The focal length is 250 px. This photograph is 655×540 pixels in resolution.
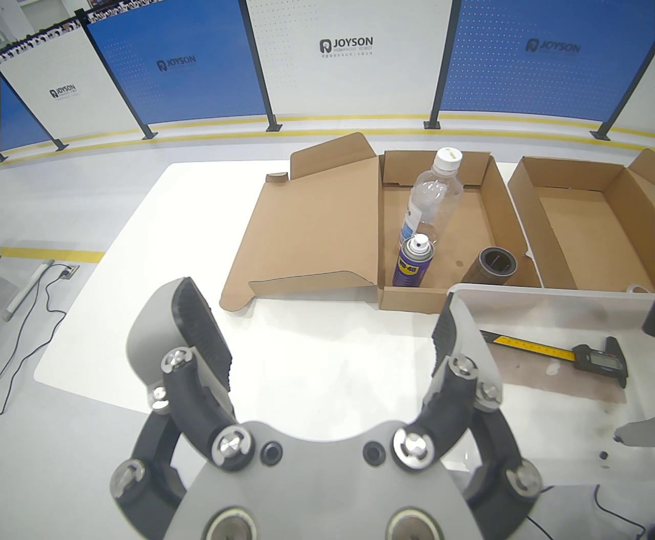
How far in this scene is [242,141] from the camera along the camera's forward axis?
226.2cm

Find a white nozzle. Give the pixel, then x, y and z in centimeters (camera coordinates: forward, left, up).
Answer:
[420,243], at (31.0, -12.6, 4.7)

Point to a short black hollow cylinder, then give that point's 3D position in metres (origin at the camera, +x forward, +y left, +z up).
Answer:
(491,266), at (0.351, -0.248, 0.021)

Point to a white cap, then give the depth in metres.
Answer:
(448, 160), 0.279 metres

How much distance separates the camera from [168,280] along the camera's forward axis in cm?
46.4

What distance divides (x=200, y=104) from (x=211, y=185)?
2393 millimetres

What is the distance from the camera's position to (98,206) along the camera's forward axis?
6.621 feet

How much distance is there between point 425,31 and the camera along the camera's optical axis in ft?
5.282

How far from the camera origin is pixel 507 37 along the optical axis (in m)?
1.523

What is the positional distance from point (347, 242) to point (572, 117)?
281.5 centimetres

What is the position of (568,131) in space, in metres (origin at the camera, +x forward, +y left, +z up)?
(1.841, -2.045, 1.236)

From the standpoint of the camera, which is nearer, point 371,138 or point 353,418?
point 353,418

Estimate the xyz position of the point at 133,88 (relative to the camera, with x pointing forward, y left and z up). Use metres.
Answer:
(2.222, 1.840, 1.871)

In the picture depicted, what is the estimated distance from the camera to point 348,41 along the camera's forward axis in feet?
5.681

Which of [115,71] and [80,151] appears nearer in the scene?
[115,71]

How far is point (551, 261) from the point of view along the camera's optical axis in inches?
14.05

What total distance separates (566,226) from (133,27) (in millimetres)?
3093

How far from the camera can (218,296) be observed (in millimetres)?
433

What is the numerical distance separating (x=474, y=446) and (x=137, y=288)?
1.974 ft

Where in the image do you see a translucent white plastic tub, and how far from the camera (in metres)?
(537, 292), 0.277 metres

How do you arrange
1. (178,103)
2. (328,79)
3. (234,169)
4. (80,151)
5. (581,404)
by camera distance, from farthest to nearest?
(80,151) > (178,103) > (328,79) > (234,169) > (581,404)
